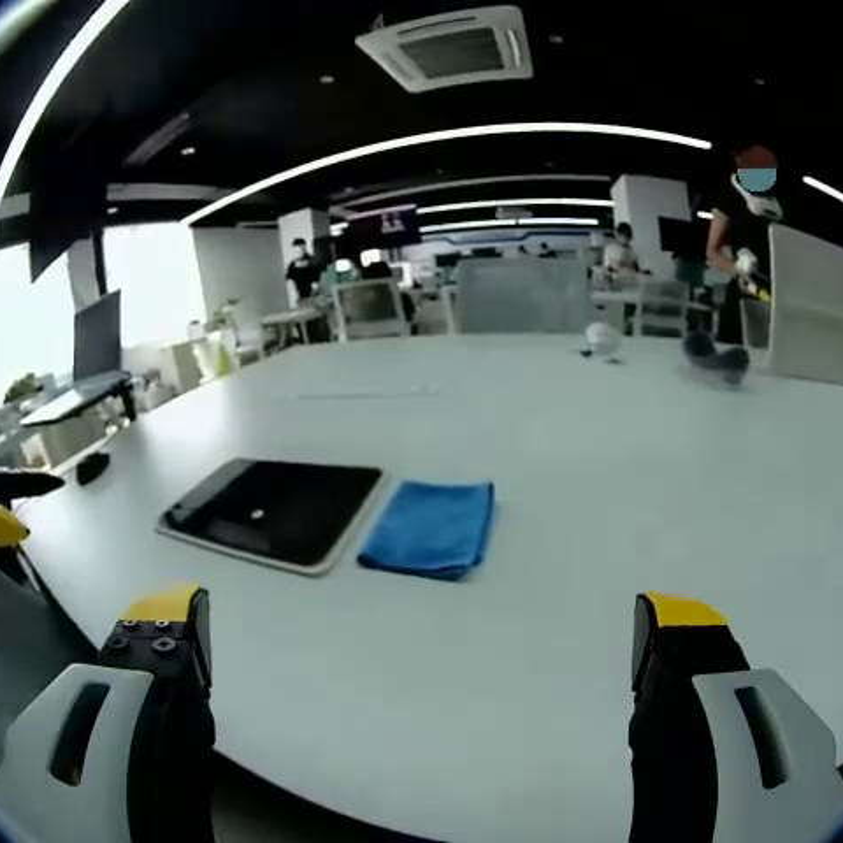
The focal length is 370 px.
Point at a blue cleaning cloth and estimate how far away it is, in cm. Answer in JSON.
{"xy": [431, 531], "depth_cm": 29.1}
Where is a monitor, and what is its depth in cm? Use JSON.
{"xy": [99, 320], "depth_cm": 74.8}
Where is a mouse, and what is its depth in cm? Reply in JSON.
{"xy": [92, 466], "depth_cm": 47.5}
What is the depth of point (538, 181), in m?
4.84
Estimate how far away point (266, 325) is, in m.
3.85
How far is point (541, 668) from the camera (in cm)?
17.1
